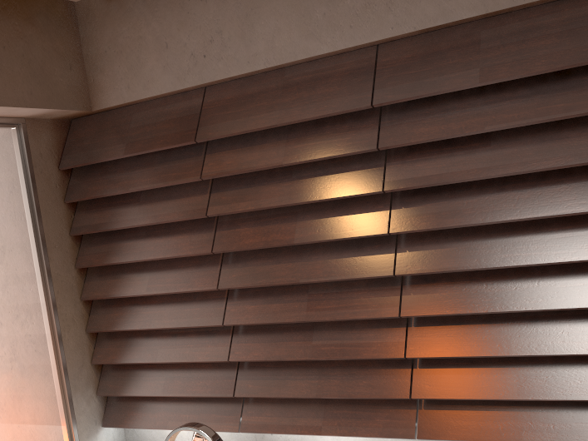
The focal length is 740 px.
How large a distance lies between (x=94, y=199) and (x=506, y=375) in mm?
2493

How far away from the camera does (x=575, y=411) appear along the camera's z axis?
3.01 meters

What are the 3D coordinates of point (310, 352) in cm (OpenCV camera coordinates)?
(8, 64, 356)

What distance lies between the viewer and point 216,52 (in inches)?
147

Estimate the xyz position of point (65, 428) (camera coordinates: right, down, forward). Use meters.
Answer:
(-1.28, 1.17, 4.11)

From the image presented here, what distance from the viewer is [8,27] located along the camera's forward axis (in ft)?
12.4

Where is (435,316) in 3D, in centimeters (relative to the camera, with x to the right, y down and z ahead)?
(64, 43, 331)

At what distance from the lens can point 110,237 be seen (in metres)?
4.22

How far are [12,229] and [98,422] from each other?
1.22 meters

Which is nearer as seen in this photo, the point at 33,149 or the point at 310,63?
the point at 310,63

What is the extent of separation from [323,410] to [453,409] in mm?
667

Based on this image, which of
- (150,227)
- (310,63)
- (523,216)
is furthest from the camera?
(150,227)

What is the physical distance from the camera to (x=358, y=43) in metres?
3.36

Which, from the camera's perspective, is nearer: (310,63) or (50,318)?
(310,63)

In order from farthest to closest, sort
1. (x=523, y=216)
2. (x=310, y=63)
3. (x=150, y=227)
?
(x=150, y=227) → (x=310, y=63) → (x=523, y=216)

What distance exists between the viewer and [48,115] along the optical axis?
162 inches

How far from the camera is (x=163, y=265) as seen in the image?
4.05 m

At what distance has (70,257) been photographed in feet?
14.0

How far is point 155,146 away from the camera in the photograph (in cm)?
390

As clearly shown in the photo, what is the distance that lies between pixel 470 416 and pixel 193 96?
212cm

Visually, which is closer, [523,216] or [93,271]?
[523,216]

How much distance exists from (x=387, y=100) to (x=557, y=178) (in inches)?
31.1

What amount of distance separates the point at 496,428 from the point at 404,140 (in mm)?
1313
